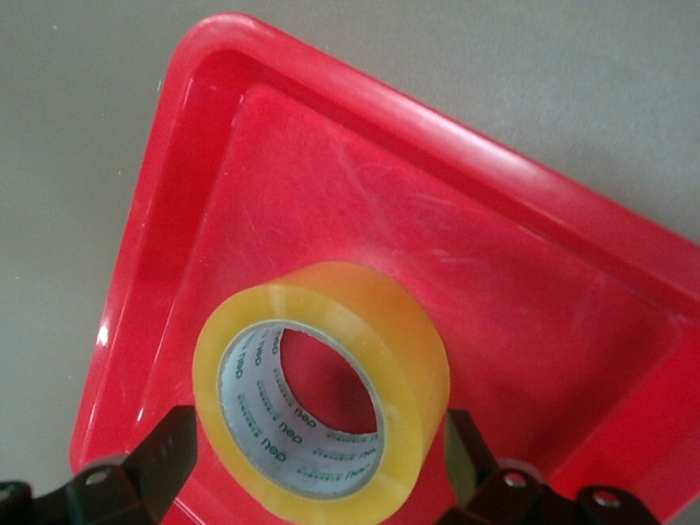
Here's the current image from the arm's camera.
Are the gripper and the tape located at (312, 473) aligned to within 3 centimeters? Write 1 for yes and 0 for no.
0

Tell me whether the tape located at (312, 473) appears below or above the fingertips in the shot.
Below

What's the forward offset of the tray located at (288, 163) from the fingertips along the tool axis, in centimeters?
6.0 centimeters

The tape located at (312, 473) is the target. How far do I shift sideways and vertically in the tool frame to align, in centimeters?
Left: 0.8 centimeters; down: 4.0 centimeters

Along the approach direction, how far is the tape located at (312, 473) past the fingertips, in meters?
0.026 meters

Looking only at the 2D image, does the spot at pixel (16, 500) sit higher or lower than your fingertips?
Lower

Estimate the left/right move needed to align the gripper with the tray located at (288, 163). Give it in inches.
Left: 0.8 inches

